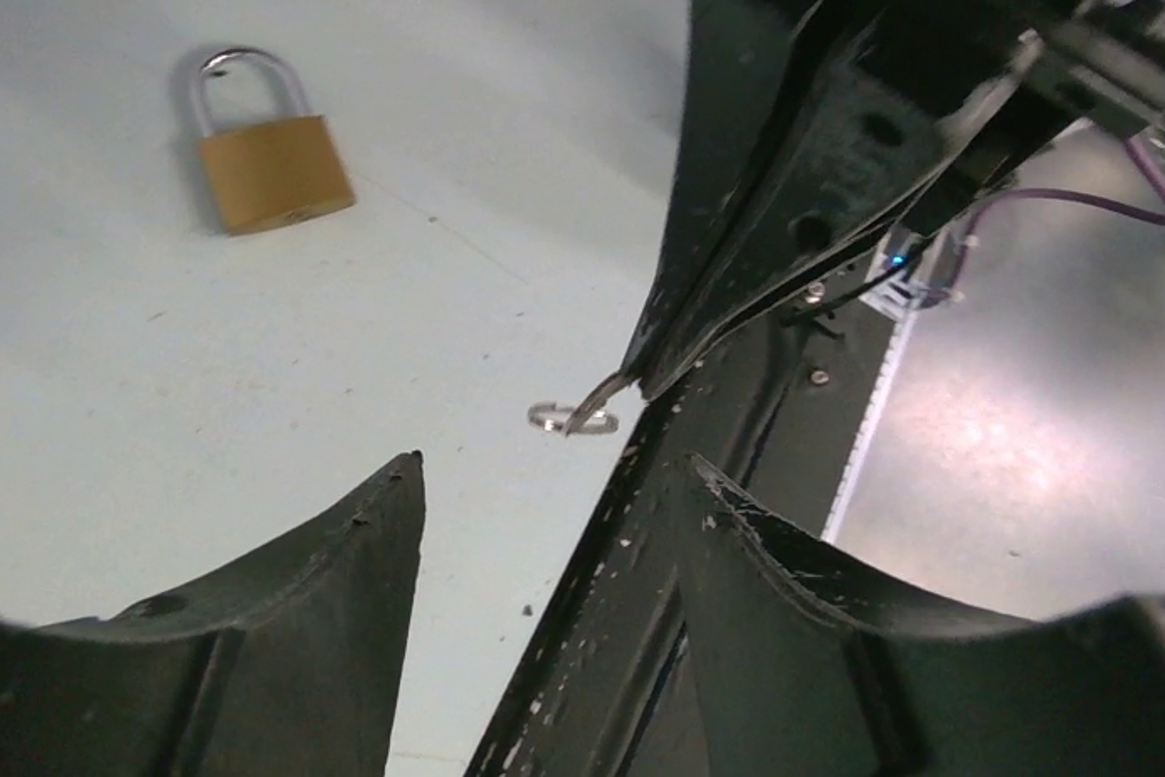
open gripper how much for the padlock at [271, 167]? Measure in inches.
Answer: 2.5 in
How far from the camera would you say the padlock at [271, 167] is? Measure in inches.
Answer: 14.3 in
